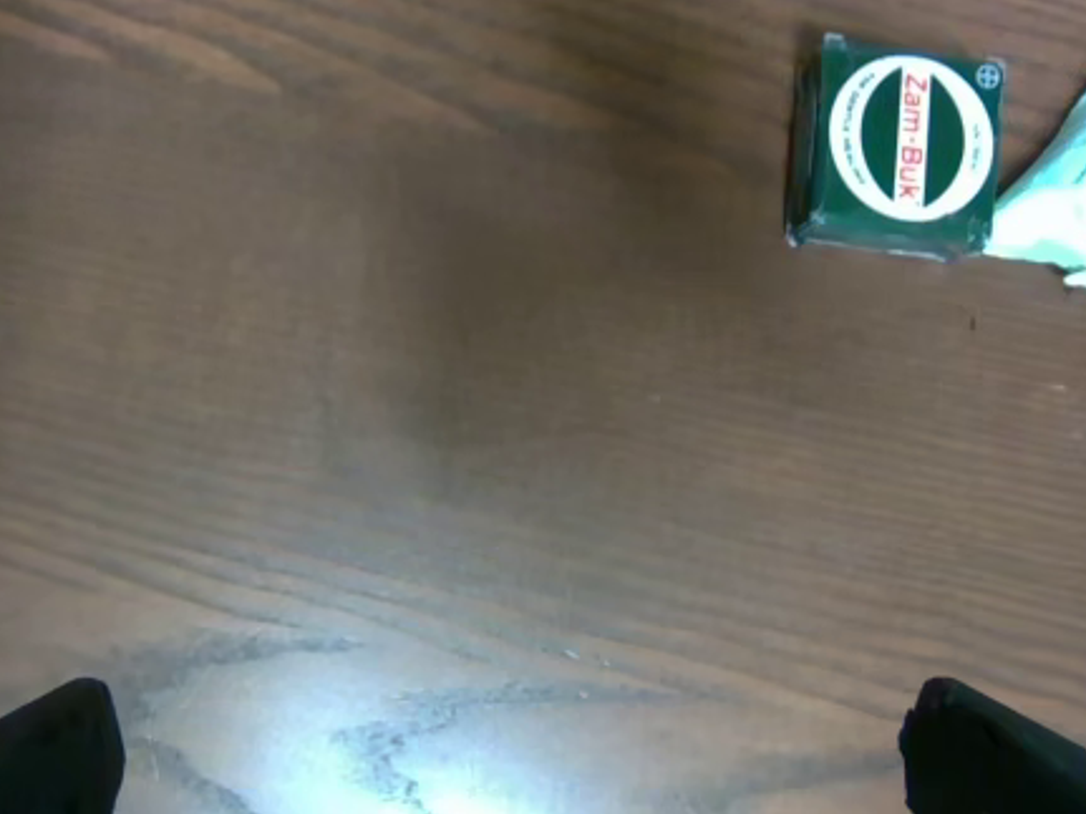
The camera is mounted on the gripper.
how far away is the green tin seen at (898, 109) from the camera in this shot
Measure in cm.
26.5 cm
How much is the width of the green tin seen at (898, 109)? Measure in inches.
2.5 in
